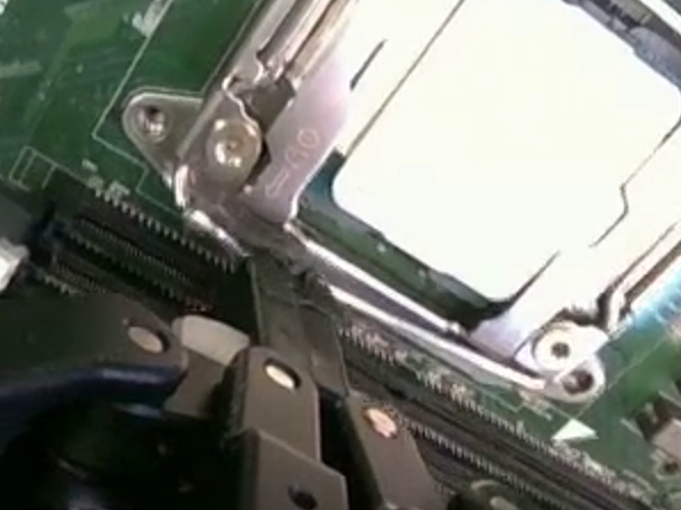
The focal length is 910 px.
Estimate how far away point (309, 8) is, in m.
0.131
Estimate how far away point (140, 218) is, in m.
0.157
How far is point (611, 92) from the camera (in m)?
0.134
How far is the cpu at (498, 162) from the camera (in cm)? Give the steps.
Real span ≈ 4.3 cm
Edges: (425, 261), (602, 25)
Span in pixels = sqrt((602 - 425)^2 + (261 - 25)^2) = 295 px
Distance = focal length * real span / span in pixels = 910 * 4.3 / 295 = 13.3 cm
